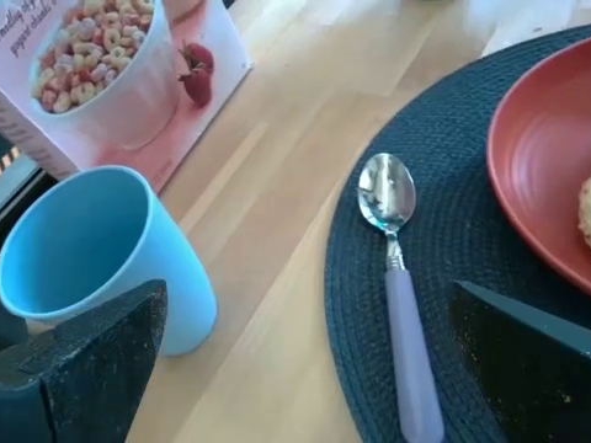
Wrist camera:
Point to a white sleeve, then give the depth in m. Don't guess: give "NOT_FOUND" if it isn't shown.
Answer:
NOT_FOUND
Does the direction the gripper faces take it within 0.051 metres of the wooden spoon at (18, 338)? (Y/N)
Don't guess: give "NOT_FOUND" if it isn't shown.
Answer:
NOT_FOUND
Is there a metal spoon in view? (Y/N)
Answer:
Y
